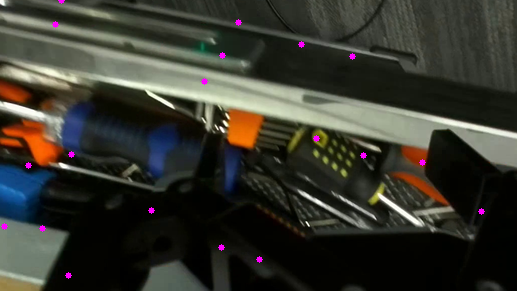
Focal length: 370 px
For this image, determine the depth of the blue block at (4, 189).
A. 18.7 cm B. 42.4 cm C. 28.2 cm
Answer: C
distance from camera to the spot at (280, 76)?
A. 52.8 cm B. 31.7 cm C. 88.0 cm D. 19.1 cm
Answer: D
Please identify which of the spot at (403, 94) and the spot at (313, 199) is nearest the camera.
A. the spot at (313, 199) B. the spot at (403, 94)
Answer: B
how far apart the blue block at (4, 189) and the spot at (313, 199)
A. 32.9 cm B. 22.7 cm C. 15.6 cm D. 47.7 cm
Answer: B
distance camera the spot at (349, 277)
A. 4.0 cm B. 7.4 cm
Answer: B
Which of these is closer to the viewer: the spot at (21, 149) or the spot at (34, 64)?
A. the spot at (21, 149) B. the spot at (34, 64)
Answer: B
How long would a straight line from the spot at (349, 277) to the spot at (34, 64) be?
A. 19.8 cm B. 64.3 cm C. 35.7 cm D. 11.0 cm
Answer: A
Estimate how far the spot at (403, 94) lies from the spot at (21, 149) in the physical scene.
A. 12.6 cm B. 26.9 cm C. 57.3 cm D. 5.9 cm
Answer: B
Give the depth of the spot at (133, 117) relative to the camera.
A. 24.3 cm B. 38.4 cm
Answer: A
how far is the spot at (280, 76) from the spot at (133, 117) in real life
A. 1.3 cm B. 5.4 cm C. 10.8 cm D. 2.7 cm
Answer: C
